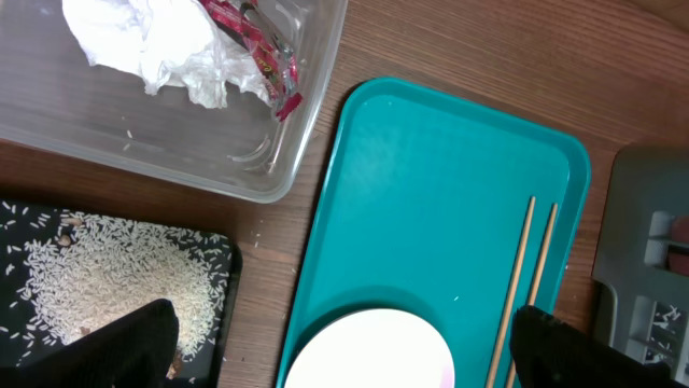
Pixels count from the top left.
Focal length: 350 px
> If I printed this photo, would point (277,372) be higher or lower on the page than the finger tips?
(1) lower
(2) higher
1
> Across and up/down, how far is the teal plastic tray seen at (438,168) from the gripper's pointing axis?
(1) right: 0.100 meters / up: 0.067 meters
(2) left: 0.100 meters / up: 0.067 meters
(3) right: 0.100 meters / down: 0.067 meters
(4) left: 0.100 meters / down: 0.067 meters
3
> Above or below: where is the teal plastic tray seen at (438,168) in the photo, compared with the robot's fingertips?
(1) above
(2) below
1
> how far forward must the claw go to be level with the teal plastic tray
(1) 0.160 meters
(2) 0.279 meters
2
